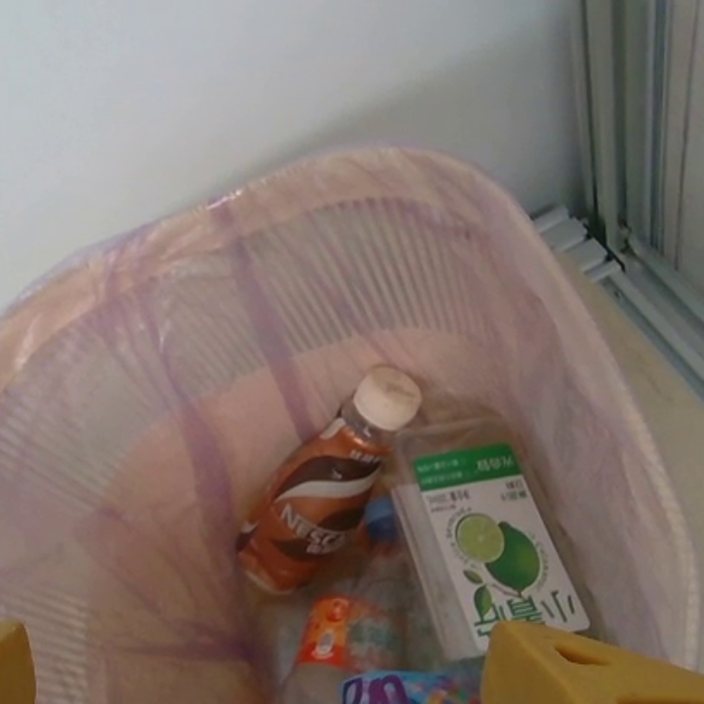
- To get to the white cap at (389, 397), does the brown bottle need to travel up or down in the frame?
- Up
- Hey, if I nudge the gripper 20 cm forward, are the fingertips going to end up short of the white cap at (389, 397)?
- Yes
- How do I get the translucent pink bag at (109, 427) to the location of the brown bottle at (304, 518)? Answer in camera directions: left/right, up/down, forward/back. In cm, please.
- Right: 10.3 cm, down: 5.2 cm and forward: 3.4 cm
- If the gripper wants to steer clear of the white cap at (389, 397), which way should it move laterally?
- Left
